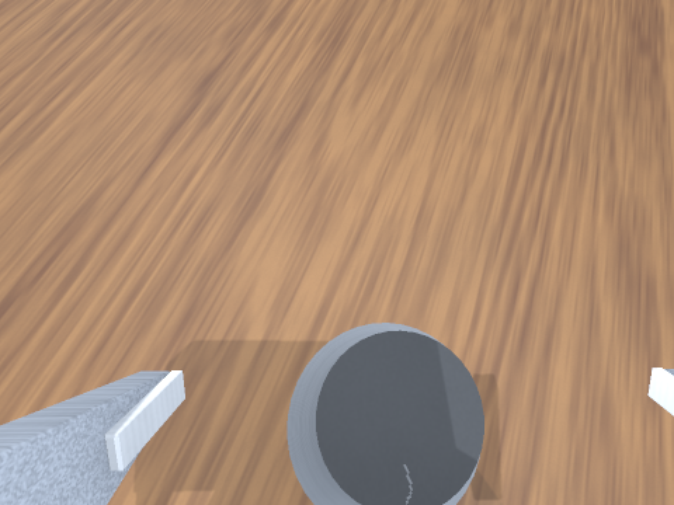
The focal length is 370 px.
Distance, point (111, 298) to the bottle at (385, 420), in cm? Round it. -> 16 cm
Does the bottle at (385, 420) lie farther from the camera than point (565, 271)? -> nope
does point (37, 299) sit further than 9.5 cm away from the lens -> yep
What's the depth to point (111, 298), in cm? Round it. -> 18 cm
